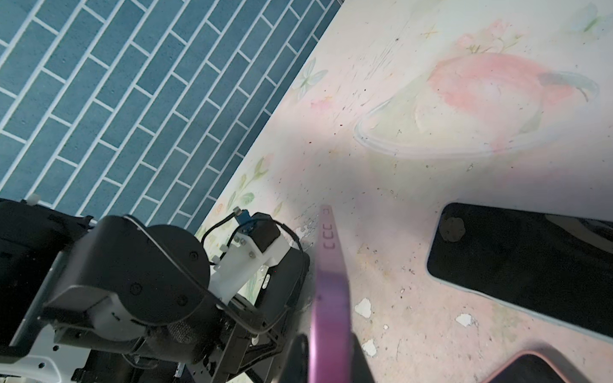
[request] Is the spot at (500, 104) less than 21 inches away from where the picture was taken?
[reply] yep
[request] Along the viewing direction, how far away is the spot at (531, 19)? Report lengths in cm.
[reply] 30.6 centimeters
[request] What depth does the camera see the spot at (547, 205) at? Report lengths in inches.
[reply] 8.9 inches
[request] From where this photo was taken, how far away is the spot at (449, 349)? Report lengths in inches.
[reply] 9.3 inches
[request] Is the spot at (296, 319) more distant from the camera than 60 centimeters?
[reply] nope
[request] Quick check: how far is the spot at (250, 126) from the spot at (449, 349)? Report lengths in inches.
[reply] 24.6 inches
